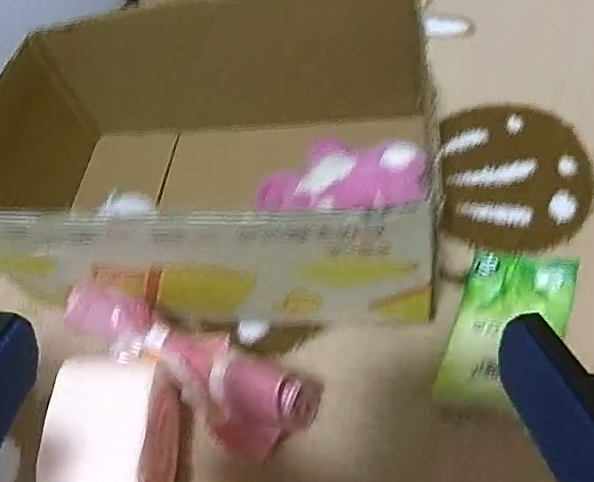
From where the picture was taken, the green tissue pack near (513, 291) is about 23.9cm away.
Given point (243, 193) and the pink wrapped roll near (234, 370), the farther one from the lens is point (243, 193).
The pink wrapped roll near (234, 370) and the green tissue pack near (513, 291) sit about 13.0cm from each other.
